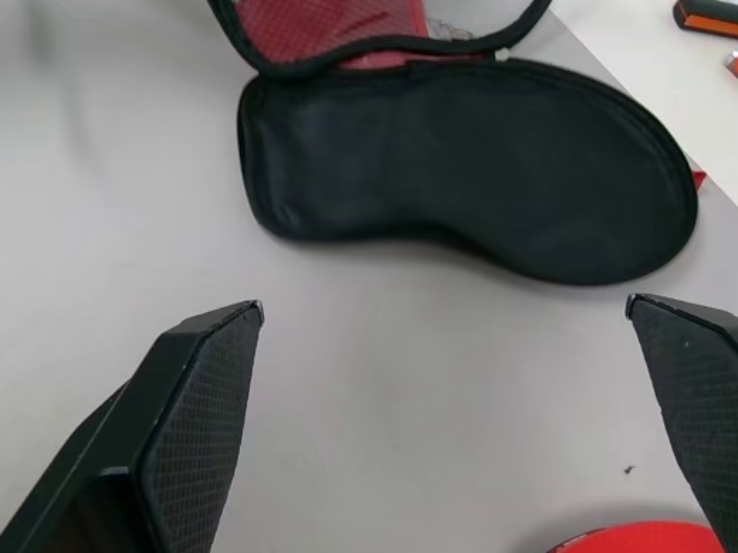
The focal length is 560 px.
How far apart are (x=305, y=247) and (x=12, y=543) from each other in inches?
6.83

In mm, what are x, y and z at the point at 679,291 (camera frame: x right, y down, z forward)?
(140, 7, 247)

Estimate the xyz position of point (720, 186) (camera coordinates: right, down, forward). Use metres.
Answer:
(0.190, -0.049, 0.294)

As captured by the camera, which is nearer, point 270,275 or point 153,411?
point 153,411

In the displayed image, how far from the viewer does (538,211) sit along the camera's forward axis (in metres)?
0.251

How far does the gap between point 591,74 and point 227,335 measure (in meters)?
0.297

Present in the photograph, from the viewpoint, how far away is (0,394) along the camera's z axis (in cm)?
17.8

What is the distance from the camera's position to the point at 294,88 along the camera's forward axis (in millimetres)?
260

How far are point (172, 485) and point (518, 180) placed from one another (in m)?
0.224

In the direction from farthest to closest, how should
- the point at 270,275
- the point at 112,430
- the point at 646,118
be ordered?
the point at 646,118
the point at 270,275
the point at 112,430

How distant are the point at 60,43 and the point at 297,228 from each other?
0.140 metres

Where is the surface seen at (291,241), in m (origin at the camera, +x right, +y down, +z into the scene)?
(-0.031, -0.014, 0.225)

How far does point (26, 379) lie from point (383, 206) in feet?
0.470

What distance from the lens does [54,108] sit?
234 millimetres

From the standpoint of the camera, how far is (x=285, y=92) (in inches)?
10.14

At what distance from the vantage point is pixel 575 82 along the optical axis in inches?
11.67

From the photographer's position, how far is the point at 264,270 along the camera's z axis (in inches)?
8.50

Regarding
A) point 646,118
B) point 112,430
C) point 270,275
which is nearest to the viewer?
point 112,430

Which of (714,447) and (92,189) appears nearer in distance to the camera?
(714,447)

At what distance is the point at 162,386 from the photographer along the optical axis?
70mm

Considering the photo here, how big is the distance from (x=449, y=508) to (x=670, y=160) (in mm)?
214

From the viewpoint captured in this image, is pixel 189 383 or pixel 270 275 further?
pixel 270 275

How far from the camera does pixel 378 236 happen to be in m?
0.232
